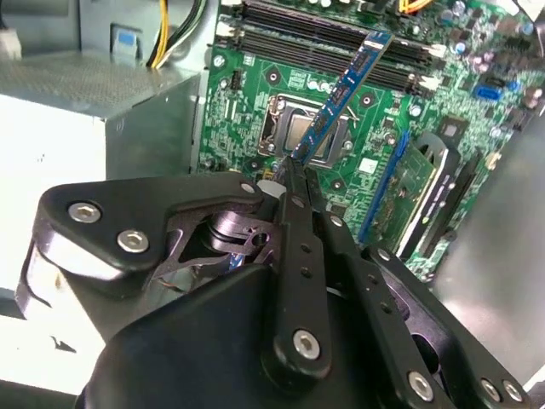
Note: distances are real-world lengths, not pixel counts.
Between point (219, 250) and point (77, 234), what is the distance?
52mm

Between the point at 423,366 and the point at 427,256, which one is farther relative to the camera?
the point at 427,256

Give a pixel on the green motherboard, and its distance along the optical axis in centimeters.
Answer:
(248, 111), 27.4 centimeters

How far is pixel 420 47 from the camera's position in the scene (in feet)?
0.752

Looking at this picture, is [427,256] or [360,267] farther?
[427,256]

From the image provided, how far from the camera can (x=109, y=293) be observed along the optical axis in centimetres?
7.2

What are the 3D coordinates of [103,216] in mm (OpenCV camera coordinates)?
(-38, 3, 75)

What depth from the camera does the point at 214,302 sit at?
0.073 m

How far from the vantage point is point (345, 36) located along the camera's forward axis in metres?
0.238

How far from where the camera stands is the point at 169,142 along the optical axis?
23.5cm

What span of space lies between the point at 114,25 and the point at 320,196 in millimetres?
228

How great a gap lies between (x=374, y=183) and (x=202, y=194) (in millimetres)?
222

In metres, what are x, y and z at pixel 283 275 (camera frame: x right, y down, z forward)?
(0.003, 0.018, 0.081)

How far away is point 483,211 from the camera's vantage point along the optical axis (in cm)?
28.3

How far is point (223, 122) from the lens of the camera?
0.920 feet

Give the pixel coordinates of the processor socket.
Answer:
(298, 129)

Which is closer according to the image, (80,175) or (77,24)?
(80,175)

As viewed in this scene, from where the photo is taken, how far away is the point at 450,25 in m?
0.232

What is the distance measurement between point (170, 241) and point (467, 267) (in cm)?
28.0
